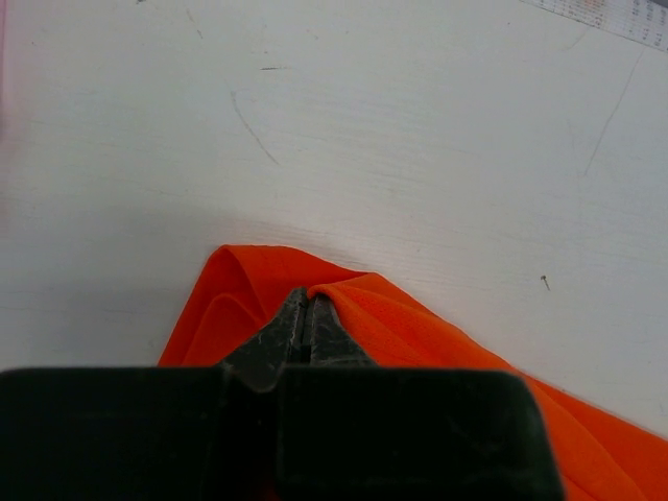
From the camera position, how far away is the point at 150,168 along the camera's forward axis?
187 millimetres

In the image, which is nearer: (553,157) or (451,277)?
(451,277)

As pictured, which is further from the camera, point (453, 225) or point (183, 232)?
point (453, 225)

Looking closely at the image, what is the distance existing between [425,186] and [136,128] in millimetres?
148

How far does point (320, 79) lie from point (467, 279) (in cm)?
13.4

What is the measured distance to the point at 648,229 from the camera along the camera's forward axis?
0.27m

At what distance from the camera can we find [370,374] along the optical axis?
35mm

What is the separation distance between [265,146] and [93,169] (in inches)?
3.07

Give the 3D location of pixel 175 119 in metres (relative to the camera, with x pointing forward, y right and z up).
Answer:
(0.191, -0.070, 0.063)

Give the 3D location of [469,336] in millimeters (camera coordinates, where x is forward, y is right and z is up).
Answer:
(228, 80, -46)

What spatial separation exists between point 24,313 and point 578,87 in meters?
0.33

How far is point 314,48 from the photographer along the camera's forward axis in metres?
0.21

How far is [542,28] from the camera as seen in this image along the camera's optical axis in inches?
9.95

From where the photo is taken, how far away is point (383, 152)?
21.9cm

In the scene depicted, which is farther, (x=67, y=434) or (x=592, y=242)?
(x=592, y=242)

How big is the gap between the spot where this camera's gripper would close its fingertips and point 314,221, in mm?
66

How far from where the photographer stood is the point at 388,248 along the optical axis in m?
0.22

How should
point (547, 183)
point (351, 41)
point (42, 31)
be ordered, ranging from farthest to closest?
point (547, 183)
point (351, 41)
point (42, 31)

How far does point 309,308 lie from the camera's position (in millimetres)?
124

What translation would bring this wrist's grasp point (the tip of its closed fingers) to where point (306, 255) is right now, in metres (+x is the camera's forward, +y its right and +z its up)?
(0.051, -0.004, 0.016)

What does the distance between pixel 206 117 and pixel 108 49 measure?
51mm

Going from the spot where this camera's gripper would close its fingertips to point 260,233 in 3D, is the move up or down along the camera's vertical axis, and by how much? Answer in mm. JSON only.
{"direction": "up", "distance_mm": 27}

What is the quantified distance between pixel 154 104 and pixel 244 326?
0.362 feet

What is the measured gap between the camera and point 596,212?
0.845ft

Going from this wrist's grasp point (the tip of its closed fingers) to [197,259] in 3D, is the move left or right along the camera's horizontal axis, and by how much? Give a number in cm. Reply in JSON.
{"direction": "left", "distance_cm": 5.4}

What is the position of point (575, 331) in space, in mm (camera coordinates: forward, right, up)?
(249, 153, -47)

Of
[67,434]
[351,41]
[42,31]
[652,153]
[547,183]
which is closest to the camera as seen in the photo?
[67,434]
